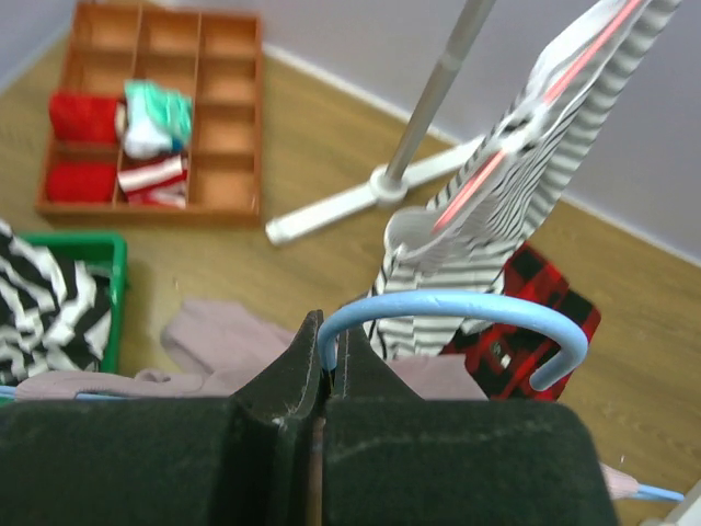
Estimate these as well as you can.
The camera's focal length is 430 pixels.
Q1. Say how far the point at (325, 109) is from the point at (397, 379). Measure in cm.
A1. 64.8

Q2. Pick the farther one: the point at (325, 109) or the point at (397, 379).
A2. point at (325, 109)

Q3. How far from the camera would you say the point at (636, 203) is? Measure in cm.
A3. 64.5

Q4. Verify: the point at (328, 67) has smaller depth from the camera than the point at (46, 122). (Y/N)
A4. N.

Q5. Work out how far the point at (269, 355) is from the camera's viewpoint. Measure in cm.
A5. 52.6

